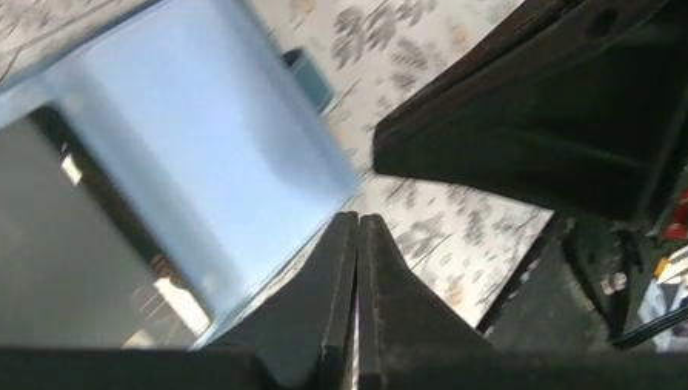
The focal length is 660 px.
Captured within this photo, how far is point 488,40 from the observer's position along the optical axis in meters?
0.187

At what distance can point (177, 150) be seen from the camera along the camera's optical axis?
215 millimetres

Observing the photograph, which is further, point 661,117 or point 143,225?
point 143,225

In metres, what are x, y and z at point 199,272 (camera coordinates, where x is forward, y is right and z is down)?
(0.216, -0.046, 0.024)

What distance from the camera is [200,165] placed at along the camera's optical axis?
0.220 m

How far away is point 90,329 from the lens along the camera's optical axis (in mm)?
194

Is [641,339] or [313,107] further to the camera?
[641,339]

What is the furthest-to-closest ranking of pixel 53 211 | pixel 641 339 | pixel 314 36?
pixel 641 339 > pixel 314 36 > pixel 53 211

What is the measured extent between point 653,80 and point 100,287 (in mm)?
164

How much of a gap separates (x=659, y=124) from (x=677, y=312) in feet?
0.772

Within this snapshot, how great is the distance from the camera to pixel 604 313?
375mm

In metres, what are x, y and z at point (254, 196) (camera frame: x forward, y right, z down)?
(0.232, -0.031, 0.000)

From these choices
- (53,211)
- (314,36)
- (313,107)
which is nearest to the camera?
(53,211)

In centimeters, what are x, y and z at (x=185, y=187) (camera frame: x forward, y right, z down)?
(21.6, -5.1, -0.3)

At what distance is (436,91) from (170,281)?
10.0 cm

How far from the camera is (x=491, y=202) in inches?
13.17

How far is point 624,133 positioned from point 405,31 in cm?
15.2

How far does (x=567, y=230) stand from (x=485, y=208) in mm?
70

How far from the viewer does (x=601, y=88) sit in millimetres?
177

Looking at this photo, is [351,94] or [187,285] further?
[351,94]

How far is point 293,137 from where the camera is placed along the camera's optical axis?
0.242 m

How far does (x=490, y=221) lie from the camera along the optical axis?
13.04 inches
